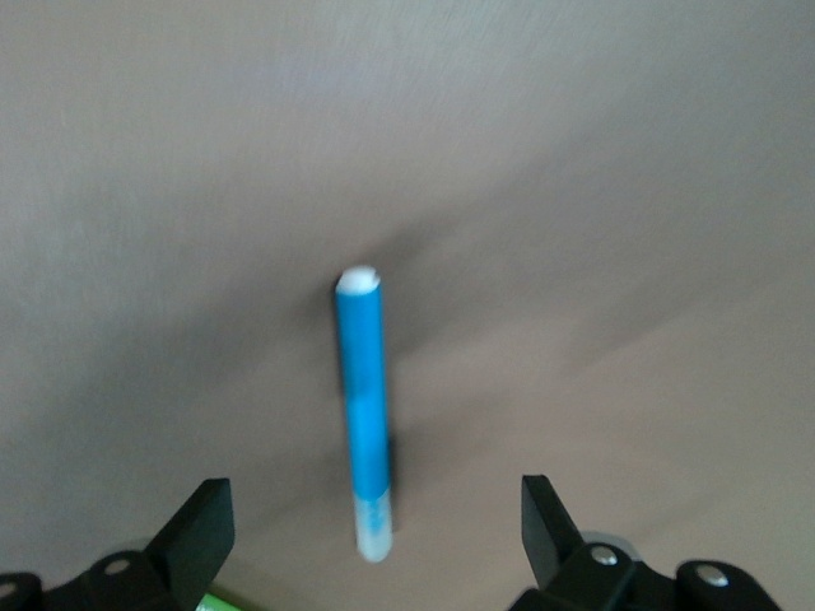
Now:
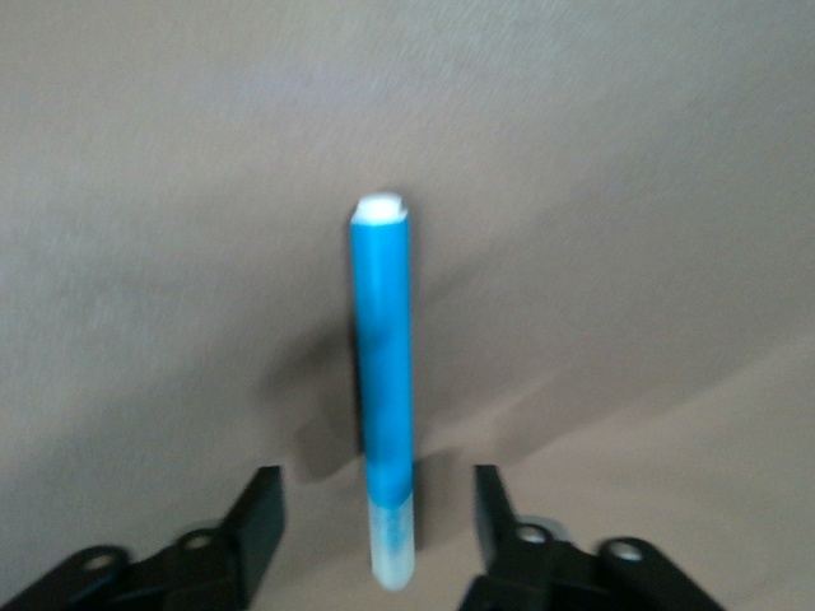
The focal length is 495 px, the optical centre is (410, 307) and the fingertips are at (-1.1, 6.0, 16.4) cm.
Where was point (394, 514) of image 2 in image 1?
[374, 505]
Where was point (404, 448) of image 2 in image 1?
[381, 457]
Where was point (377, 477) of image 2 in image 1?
[360, 477]
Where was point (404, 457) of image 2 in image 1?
[382, 463]
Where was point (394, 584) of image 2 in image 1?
[376, 558]
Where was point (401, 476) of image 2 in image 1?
[380, 477]
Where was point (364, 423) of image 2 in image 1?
[349, 437]
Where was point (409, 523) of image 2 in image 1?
[386, 508]
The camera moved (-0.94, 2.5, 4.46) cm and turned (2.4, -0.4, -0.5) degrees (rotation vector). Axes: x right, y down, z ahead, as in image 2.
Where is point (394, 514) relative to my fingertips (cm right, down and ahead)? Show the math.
In image 1: (374, 505)
Lens distortion: small
Without the rotation = (374, 505) rotated by (-2.4, 0.4, 0.5) degrees = (375, 529)
Parallax in x = 375 − 394 = -19 px
Pixels from centre = 375 − 410 = -35 px
Depth = (focal length × move right − pixels from centre × move ahead) / parallax = (495 × (-0.94) − (-35) × 4.46) / (-19) = (-465.3 − (-156.1)) / (-19) = -309.2 / (-19) = 16.3 cm
Right of the camera = (x − centre x) × depth / focal length = (394 − 410) × 16.3 / 495 = -0.5 cm
Down from the camera = (y − centre y) × depth / focal length = (514 − 307) × 16.3 / 495 = 6.8 cm
Offset = (right, down, depth) − fingertips = (-0.5, 6.8, 16.3) − (-1.1, 6.0, 16.4) = (0.6, 0.8, -0.1) cm
Between the fingers? yes
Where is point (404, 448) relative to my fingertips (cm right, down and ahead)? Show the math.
In image 1: (381, 457)
Lens distortion: small
Without the rotation = (381, 457) rotated by (-2.4, 0.4, 0.5) degrees = (383, 480)
Parallax in y = 480 − 448 = 32 px
Pixels from centre = 480 − 307 = 173 px
Depth = (focal length × move down − pixels from centre × move ahead) / parallax = (495 × 2.5 − 173 × 4.46) / 32 = (1237.5 − 771.58) / 32 = 465.92 / 32 = 14.6 cm
Right of the camera = (x − centre x) × depth / focal length = (404 − 410) × 14.6 / 495 = -0.2 cm
Down from the camera = (y − centre y) × depth / focal length = (448 − 307) × 14.6 / 495 = 4.2 cm
Offset = (right, down, depth) − fingertips = (-0.2, 4.2, 14.6) − (-1.1, 6.0, 16.4) = (0.9, -1.8, -1.8) cm
Between the fingers? no
